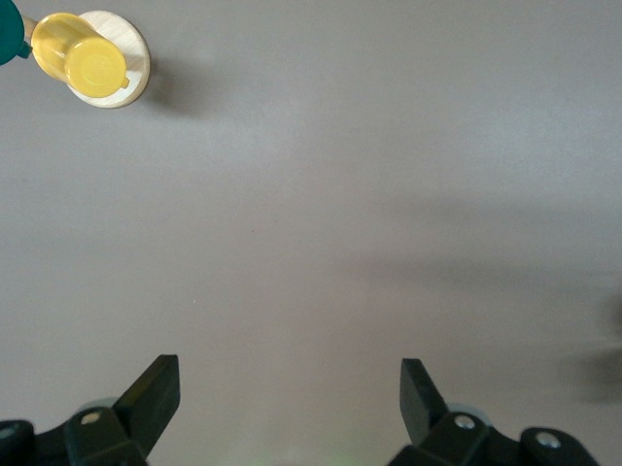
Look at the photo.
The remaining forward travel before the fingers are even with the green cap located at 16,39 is 0.169 meters.
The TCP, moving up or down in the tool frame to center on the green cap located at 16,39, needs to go 0.214 meters up.
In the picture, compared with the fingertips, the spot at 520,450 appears lower.
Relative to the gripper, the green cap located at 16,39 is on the left.
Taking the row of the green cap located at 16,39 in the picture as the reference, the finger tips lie below it.
